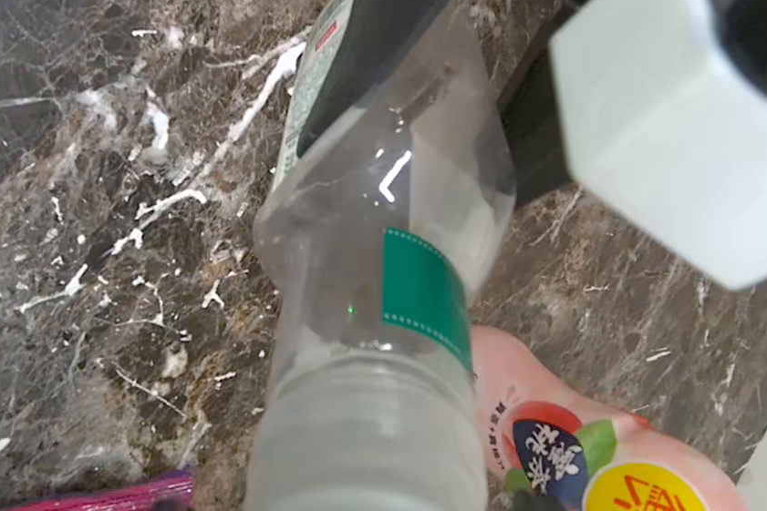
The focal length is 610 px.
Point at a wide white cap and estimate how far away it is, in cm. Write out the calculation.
Location: (366, 469)
Endpoints: (247, 490), (485, 498)
Size in pixels = sqrt((485 - 247)^2 + (498 - 490)^2) = 238 px
Actual size ≈ 3.8 cm
Depth = focal length * actual size / size in pixels = 610 * 3.8 / 238 = 9.7 cm
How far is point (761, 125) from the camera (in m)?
0.062
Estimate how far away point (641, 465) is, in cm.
24.2
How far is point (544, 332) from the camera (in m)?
0.412
